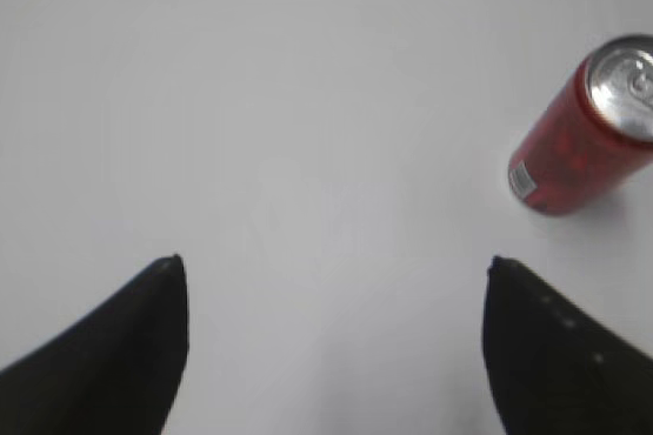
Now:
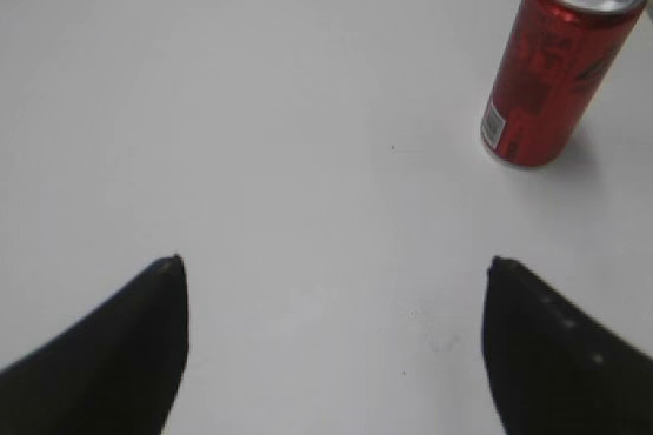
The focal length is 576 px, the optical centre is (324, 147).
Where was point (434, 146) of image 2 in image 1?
[456, 189]
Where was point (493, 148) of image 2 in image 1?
[521, 197]
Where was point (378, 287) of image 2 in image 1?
[397, 352]
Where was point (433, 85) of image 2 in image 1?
[457, 112]
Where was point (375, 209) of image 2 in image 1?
[394, 265]
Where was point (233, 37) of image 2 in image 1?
[240, 54]
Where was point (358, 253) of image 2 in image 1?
[377, 315]
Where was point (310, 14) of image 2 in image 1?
[322, 22]
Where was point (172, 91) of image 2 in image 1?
[179, 125]
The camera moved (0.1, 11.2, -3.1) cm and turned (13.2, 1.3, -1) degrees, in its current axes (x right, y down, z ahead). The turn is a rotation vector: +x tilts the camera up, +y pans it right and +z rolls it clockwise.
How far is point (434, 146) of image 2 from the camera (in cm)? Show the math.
Match in image 1: (456, 189)
Lens distortion: small
Corrected for the turn = (456, 189) rotated by (-13.2, -1.3, 1) degrees = (446, 329)
Parallax in y = 329 − 146 = 183 px
Pixels from centre = 329 − 147 = 182 px
Depth = (focal length × move down − pixels from centre × move ahead) / parallax = (576 × 11.2 − 182 × (-3.1)) / 183 = (6451.2 − (-564.2)) / 183 = 7015.4 / 183 = 38.3 cm
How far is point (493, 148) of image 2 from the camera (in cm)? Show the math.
Match in image 1: (521, 197)
Lens distortion: small
Corrected for the turn = (521, 197) rotated by (-13.2, -1.3, 1) degrees = (514, 339)
Parallax in y = 339 − 148 = 191 px
Pixels from centre = 339 − 147 = 192 px
Depth = (focal length × move down − pixels from centre × move ahead) / parallax = (576 × 11.2 − 192 × (-3.1)) / 191 = (6451.2 − (-595.2)) / 191 = 7046.4 / 191 = 36.9 cm
